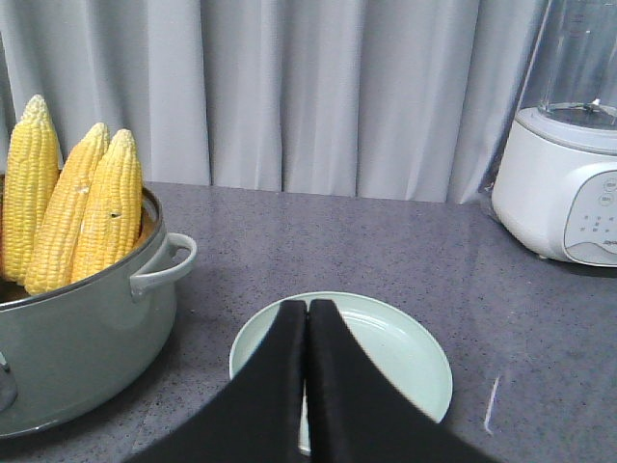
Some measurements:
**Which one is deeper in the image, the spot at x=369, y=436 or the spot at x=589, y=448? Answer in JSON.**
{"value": "spot at x=589, y=448"}

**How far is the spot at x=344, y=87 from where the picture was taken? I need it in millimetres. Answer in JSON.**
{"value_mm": 735}

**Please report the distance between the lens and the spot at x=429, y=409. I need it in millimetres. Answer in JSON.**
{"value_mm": 403}

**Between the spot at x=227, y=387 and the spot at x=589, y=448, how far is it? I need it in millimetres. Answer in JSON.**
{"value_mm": 438}

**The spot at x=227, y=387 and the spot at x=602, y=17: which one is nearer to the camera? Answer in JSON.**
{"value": "spot at x=227, y=387"}

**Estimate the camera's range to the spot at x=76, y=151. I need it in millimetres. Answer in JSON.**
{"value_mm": 467}

